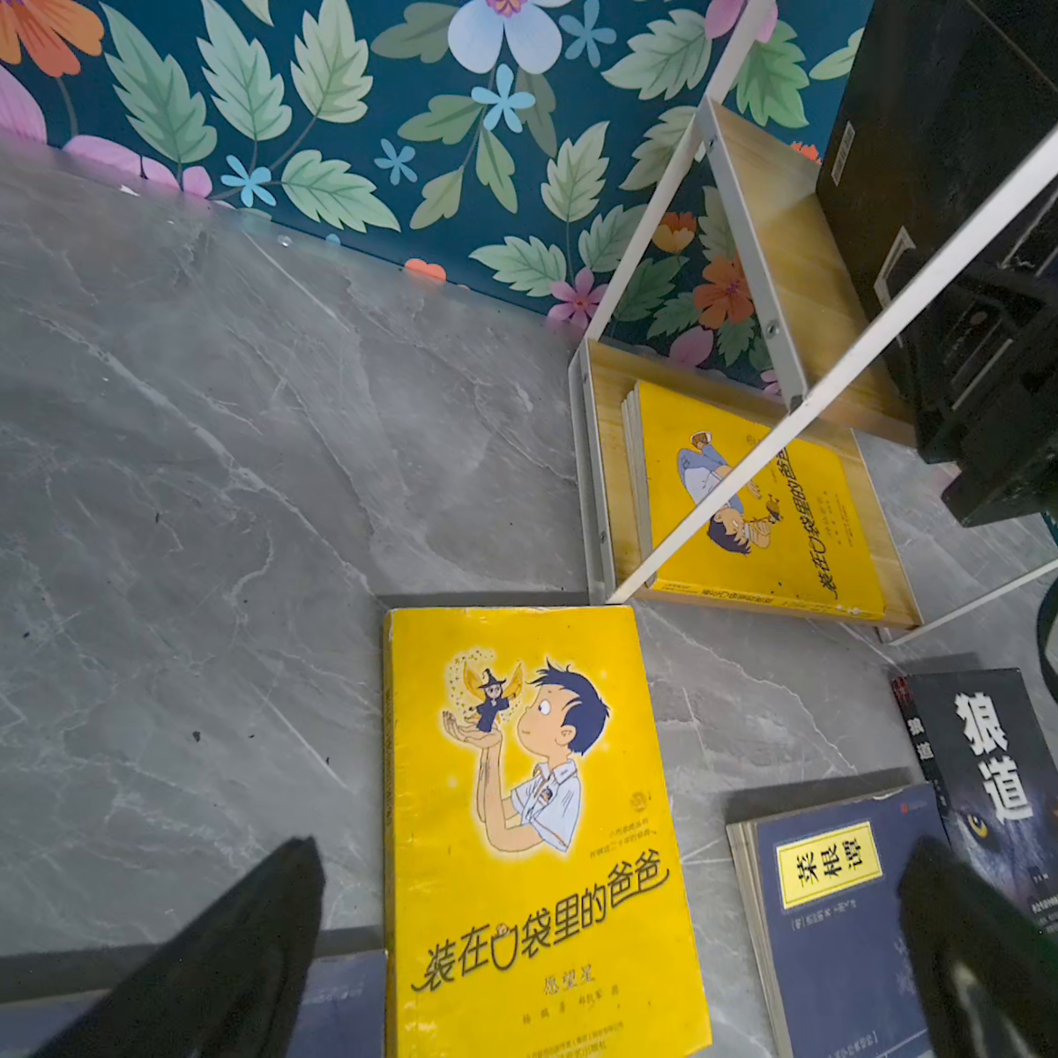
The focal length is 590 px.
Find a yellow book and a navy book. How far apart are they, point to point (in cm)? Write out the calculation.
Yellow book: at (534, 875), depth ≈ 28.7 cm
Navy book: at (822, 861), depth ≈ 35.9 cm
Gap in the image plane ≈ 16.8 cm
Depth gap = 35.9 - 28.7 = 7.2 cm
Total distance = √(gap in the image plane² + depth gap²) = √(16.8² + 7.2²) = 18.3 cm
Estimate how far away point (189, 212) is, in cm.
38.9
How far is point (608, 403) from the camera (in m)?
0.431
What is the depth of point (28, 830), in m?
0.223
